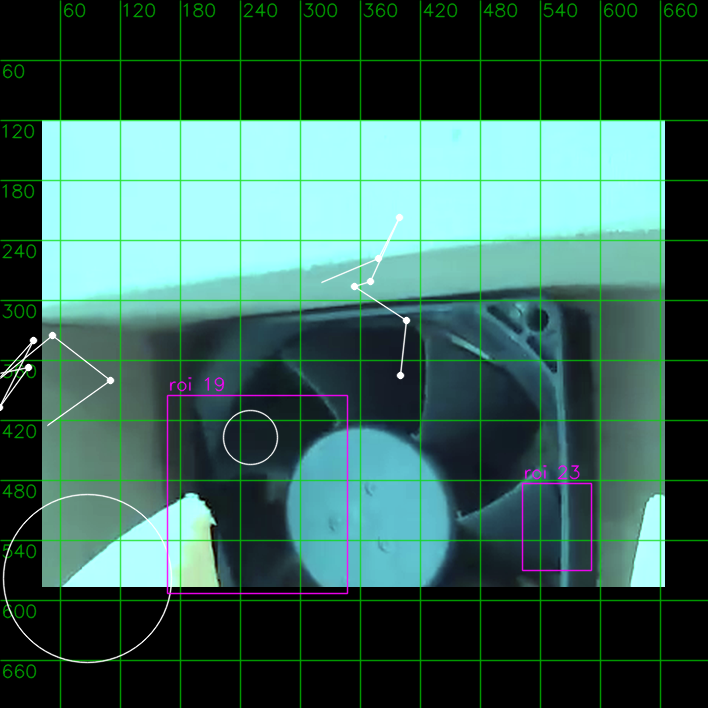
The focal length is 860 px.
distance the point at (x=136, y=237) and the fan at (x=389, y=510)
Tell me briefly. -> Somewhere around 3.2 inches.
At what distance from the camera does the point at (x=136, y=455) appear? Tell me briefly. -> Roughly 8.2 inches from the viewpoint.
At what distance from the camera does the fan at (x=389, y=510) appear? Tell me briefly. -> Approximately 7.2 inches.
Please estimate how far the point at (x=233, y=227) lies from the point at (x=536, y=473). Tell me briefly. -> Around 3.4 inches.
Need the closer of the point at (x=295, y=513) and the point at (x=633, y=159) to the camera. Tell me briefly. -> The point at (x=633, y=159) is closest.
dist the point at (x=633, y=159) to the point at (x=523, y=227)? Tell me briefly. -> About 0.7 inches, straight-line.
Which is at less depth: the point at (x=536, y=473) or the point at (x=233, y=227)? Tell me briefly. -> The point at (x=233, y=227) is closer.
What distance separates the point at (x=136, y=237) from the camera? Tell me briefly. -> 5.5 inches from the camera.
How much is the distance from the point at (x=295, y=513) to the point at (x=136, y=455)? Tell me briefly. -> Looks like 1.8 inches.
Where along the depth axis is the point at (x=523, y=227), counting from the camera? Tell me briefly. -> The depth is 4.4 inches.
